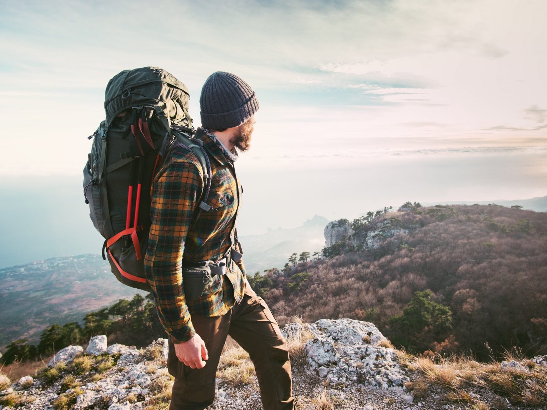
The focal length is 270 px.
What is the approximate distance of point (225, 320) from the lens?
221 cm

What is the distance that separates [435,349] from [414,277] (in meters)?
7.56

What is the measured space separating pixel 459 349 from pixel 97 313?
19212 mm

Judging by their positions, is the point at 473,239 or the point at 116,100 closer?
the point at 116,100

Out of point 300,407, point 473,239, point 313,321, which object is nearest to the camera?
point 300,407

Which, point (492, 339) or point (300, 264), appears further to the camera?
point (300, 264)

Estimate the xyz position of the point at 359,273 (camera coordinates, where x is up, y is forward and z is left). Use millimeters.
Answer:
(-5180, 20862, -6487)

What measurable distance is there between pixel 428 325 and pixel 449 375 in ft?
28.8

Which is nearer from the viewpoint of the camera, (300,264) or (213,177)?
(213,177)

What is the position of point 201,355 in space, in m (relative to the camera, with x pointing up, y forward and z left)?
(-1.03, 1.84, 0.50)

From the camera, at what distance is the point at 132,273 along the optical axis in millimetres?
1823

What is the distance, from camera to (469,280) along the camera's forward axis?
15003 millimetres

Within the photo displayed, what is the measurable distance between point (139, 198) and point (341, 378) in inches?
160

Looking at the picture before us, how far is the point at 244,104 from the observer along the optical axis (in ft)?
7.04

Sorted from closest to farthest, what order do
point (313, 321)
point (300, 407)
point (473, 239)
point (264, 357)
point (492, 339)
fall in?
point (264, 357)
point (300, 407)
point (492, 339)
point (313, 321)
point (473, 239)

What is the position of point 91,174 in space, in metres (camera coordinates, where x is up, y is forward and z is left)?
(0.23, 1.98, 1.37)

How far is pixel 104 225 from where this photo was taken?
6.11 ft

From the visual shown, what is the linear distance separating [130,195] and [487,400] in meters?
4.75

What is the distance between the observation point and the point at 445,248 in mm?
20385

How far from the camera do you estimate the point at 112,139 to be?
71.2 inches

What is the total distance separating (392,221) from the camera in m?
31.0

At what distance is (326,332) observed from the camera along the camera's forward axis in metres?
5.59

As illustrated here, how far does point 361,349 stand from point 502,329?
32.0 ft
